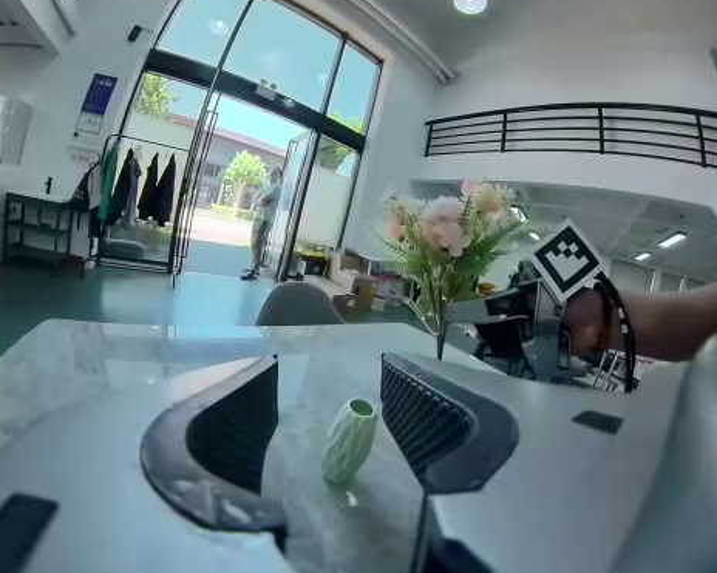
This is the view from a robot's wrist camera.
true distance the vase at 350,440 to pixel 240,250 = 355 centimeters.
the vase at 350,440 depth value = 26 centimeters.
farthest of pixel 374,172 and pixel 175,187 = Pixel 374,172.
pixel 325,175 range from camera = 349 centimeters.
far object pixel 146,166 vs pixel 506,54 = Pixel 506,54.
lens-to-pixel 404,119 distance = 366 centimeters.
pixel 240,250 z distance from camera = 325 centimeters.
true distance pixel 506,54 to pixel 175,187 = 597 centimeters.
